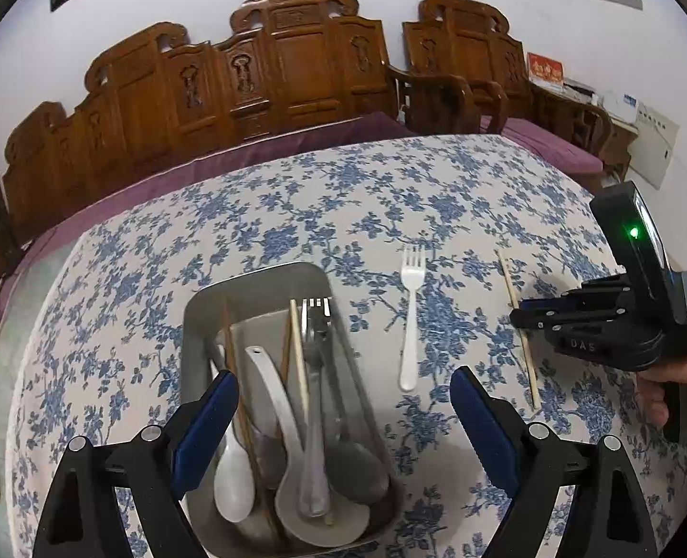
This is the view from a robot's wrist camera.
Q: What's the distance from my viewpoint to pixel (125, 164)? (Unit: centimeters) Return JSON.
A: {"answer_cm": 93.5}
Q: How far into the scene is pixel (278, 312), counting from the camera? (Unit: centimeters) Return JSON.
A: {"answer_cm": 27.1}
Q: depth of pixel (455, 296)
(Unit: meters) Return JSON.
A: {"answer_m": 0.270}
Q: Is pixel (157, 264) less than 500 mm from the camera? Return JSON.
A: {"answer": true}
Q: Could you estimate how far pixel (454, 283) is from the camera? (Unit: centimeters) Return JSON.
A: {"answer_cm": 28.2}
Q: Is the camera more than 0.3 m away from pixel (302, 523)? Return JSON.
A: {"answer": false}
